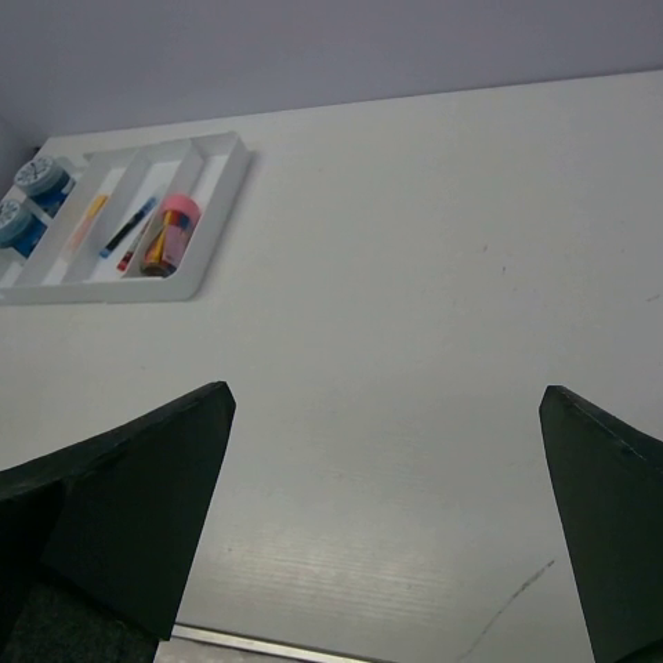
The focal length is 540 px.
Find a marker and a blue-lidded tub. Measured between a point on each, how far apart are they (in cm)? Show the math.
Marker: at (151, 203), depth ≈ 77.1 cm
Blue-lidded tub: at (40, 178), depth ≈ 75.3 cm
Gap in the image plane ≈ 15.2 cm
Depth gap = 77.1 - 75.3 = 1.8 cm
Straight-line distance = √(gap in the image plane² + depth gap²) = √(15.2² + 1.8²) = 15.3 cm
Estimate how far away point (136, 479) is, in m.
0.10
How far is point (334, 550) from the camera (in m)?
0.45
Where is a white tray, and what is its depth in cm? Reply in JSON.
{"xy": [203, 166], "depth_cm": 79.5}
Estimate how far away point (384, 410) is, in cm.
51.5
